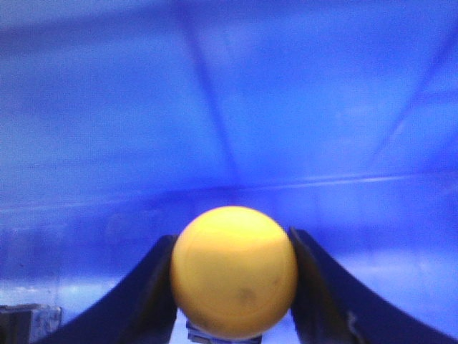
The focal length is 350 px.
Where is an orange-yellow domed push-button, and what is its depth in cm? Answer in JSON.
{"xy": [234, 268], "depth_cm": 9.7}
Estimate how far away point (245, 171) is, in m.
0.180
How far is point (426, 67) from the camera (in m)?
0.109
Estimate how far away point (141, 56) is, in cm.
9.5
